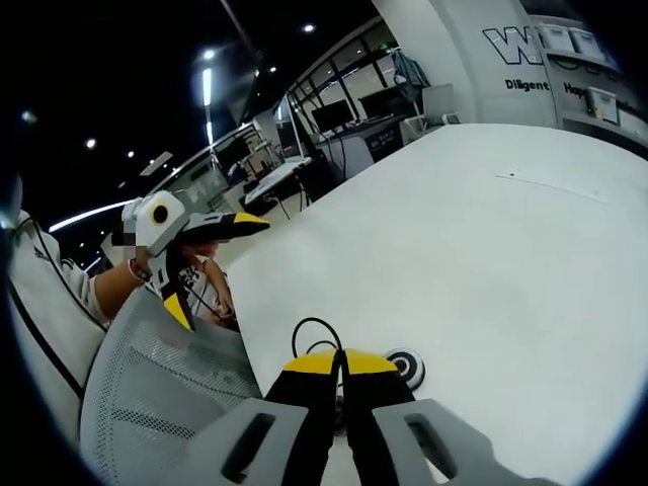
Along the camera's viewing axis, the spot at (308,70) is 3.4 m out.
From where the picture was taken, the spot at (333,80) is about 3.3 m away.
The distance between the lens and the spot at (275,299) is 0.3 m.
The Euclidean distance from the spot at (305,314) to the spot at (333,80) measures 4.6 m.
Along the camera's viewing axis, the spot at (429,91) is 1.6 m out.
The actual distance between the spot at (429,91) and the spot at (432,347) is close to 2.4 m.
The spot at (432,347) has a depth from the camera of 0.2 m.
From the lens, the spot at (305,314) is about 0.3 m away.
